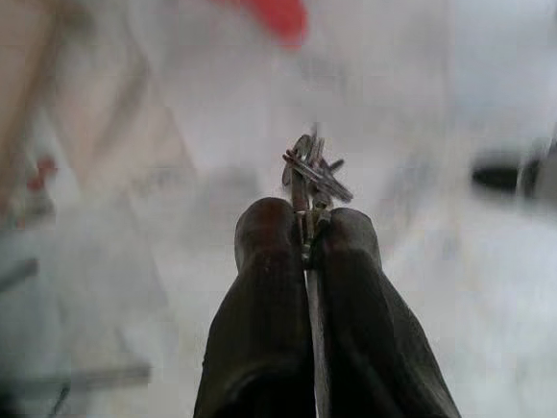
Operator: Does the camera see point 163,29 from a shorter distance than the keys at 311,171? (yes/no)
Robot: No
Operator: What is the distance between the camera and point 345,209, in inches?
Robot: 3.8 inches
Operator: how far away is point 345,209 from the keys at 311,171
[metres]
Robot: 0.019 metres
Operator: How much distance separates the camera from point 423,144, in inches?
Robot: 27.0 inches
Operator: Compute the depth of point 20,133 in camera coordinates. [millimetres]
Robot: 858 millimetres
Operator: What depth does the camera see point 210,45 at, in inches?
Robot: 33.0 inches
